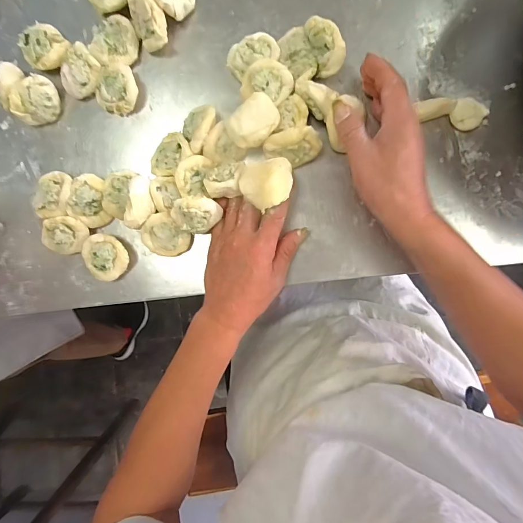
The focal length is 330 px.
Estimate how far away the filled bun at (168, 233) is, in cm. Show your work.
Endpoints: (148, 217), (185, 252)
Actual span ≈ 6.0 cm
Span in pixels = √((185 - 148)² + (252 - 217)²) = 51 px
Depth = focal length · actual span / span in pixels = 330 · 6.0 / 51 = 38.8 cm
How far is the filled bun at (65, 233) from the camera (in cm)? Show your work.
Endpoints: (41, 234), (90, 234)
Actual span ≈ 6.0 cm
Span in pixels = 90 - 41 = 49 px
Depth = focal length · actual span / span in pixels = 330 · 6.0 / 49 = 40.4 cm
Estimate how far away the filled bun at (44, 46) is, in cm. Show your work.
Endpoints: (17, 44), (70, 44)
Actual span ≈ 6.1 cm
Span in pixels = 70 - 17 = 53 px
Depth = focal length · actual span / span in pixels = 330 · 6.1 / 53 = 38.0 cm
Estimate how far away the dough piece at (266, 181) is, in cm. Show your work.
Endpoints: (264, 158), (264, 212)
Actual span ≈ 5.5 cm
Span in pixels = 212 - 158 = 54 px
Depth = focal length · actual span / span in pixels = 330 · 5.5 / 54 = 33.6 cm
